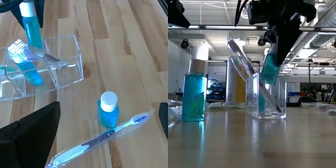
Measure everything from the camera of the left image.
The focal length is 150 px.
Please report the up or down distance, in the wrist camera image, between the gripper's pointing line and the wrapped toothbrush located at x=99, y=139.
Down 12.4 cm
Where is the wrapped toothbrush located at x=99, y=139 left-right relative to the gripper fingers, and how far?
Left 0.4 cm
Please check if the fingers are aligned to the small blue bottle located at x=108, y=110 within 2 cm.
Nope
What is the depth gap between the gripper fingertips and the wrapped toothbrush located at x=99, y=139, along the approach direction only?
Roughly 11.8 cm
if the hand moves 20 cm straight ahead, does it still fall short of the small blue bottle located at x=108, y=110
Nope
